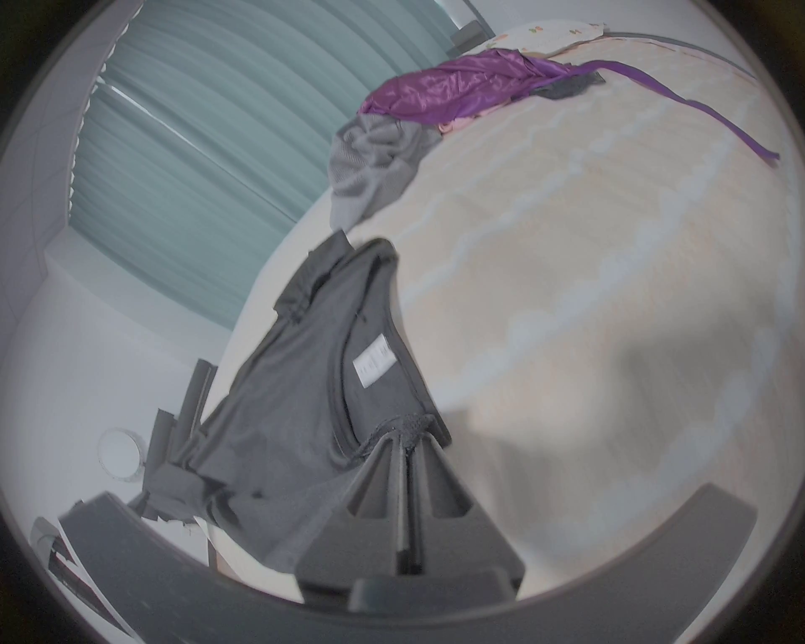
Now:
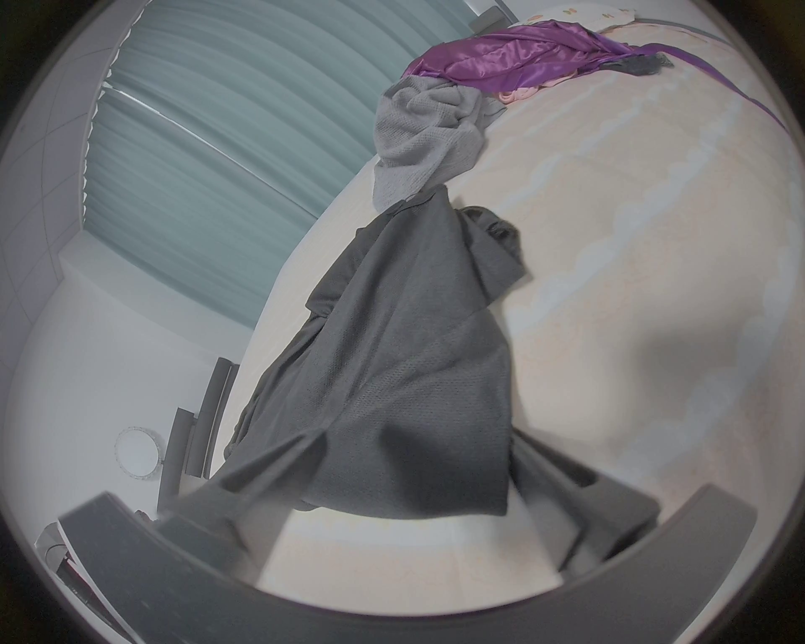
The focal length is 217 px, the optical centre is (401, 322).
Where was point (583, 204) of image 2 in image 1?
[440, 236]
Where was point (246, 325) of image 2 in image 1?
[226, 326]
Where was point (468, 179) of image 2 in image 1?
[389, 211]
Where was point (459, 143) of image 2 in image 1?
[385, 182]
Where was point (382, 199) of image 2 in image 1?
[335, 222]
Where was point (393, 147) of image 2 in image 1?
[341, 181]
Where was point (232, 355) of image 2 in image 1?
[211, 357]
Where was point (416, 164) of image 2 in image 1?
[358, 196]
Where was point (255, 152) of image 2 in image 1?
[238, 157]
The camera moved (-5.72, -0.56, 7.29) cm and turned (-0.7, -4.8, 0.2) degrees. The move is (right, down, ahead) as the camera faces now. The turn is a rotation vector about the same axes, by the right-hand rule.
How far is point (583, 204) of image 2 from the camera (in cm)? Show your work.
Match in image 1: (440, 236)
Lens distortion: too large to triangulate
Depth ≈ 9.0 cm
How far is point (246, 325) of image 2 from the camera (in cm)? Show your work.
Match in image 1: (226, 326)
Lens distortion: too large to triangulate
Depth ≈ 220.3 cm
